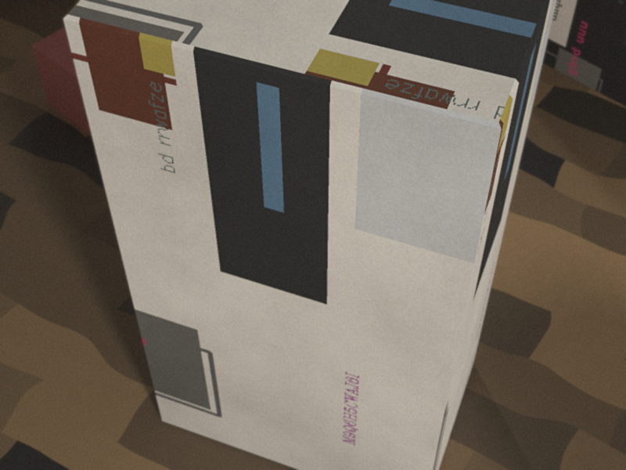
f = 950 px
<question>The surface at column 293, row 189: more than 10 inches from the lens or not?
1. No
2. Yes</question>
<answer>1. No</answer>
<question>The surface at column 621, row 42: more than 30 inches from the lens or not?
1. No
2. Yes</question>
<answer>1. No</answer>
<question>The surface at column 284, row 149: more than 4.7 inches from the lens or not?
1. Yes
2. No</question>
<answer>1. Yes</answer>
